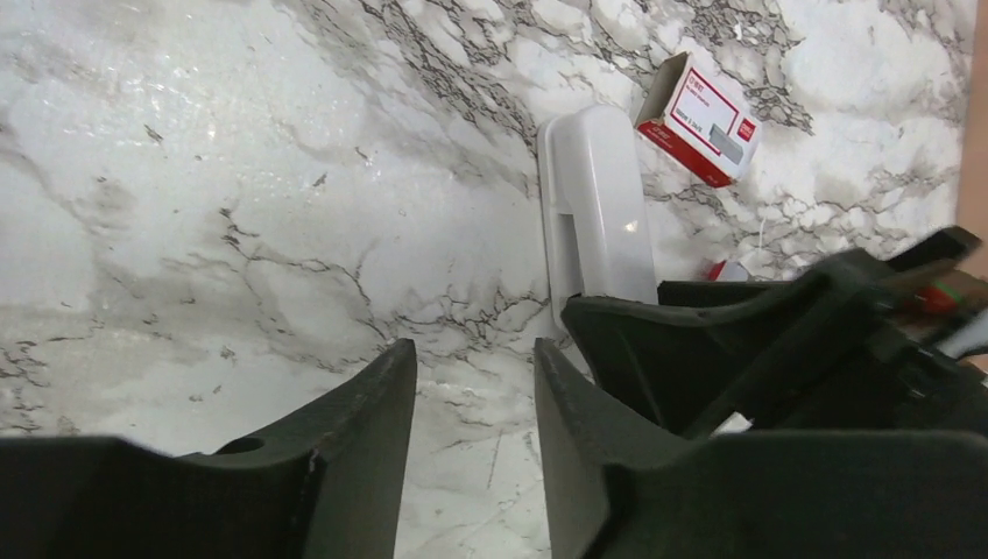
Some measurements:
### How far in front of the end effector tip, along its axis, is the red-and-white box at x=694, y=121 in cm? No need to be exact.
15

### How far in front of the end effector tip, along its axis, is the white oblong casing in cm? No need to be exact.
7

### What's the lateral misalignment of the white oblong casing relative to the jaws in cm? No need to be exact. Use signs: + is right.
5

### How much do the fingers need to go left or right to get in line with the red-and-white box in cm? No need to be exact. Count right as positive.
11

